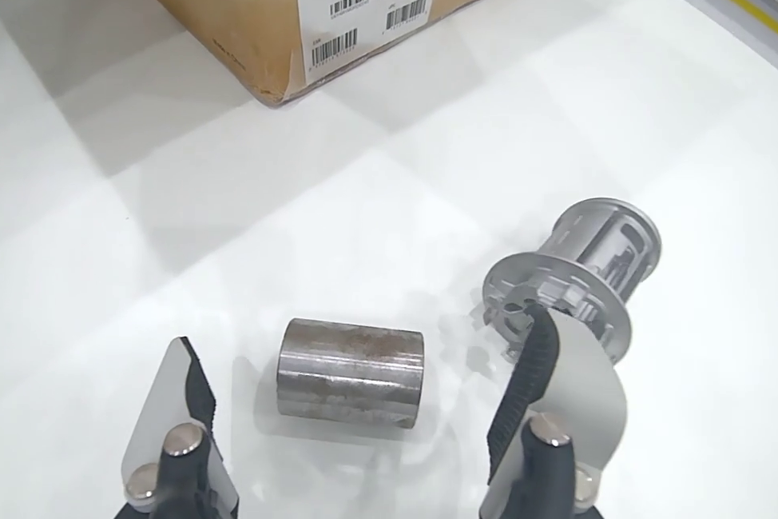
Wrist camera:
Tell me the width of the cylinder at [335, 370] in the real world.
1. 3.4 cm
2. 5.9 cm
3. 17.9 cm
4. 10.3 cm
1. 3.4 cm
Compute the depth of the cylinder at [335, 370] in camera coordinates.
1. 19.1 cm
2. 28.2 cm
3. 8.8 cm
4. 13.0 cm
4. 13.0 cm
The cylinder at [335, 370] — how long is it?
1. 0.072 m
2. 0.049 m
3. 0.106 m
2. 0.049 m
